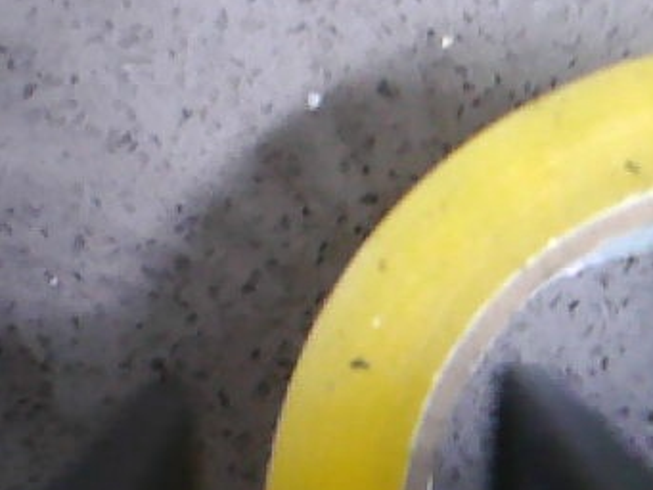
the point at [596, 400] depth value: 0.143 m.
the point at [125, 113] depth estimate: 0.159 m.
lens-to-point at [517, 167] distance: 0.102 m.
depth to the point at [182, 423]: 0.106 m.
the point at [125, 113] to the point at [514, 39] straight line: 0.066 m.
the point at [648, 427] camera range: 0.142 m.
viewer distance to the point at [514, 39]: 0.152 m.
